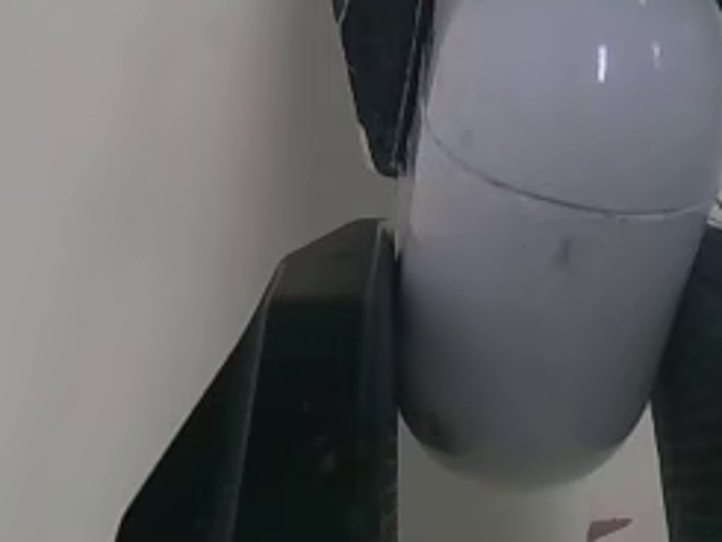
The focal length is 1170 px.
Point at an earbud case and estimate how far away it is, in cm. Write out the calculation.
Pixel: (561, 187)
Endpoints: (417, 147), (714, 194)
Size in the image = sqrt((714 - 417)**2 + (194 - 147)**2) = 301 px
Actual size ~ 2.0 cm
Distance = focal length * actual size / size in the image = 1170 * 2.0 / 301 = 7.8 cm
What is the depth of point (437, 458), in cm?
8.5
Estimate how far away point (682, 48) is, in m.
0.074
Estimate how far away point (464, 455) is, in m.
0.083
